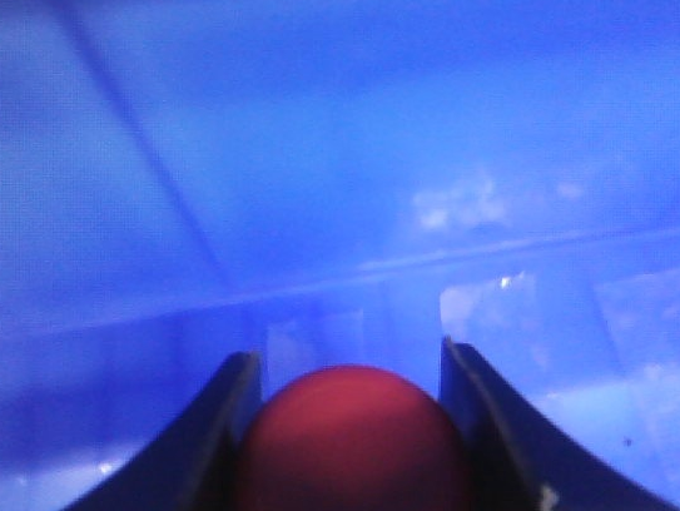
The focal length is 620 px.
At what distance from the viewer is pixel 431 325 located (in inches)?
7.82

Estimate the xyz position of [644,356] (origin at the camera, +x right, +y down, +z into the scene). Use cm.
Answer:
(9.3, 3.1, 19.2)

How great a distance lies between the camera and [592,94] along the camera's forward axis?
139mm

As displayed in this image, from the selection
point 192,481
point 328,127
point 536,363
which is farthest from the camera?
point 536,363

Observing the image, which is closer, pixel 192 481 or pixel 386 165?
pixel 192 481

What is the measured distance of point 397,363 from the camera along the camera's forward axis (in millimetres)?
194

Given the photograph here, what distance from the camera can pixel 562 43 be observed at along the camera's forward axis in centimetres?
12.3

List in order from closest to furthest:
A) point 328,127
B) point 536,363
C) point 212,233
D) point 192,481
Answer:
1. point 192,481
2. point 328,127
3. point 212,233
4. point 536,363

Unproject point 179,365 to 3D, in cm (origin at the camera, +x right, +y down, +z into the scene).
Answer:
(-5.0, 3.4, 19.6)

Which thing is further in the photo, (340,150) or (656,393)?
(656,393)

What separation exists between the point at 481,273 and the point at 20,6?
152mm

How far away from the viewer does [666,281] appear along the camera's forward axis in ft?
0.661

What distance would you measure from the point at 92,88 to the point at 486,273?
13.5 centimetres

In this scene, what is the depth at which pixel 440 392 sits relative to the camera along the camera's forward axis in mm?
112

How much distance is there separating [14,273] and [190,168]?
6.8 cm

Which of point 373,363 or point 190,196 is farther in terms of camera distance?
point 373,363

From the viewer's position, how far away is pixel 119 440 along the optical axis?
18.7cm

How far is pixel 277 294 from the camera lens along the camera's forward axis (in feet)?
0.667

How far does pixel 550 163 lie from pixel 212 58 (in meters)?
0.094

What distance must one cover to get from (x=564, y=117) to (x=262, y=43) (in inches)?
2.97

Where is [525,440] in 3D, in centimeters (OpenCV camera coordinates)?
(2.4, 2.4, 8.1)

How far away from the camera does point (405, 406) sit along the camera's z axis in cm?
9.6

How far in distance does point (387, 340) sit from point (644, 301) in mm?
83
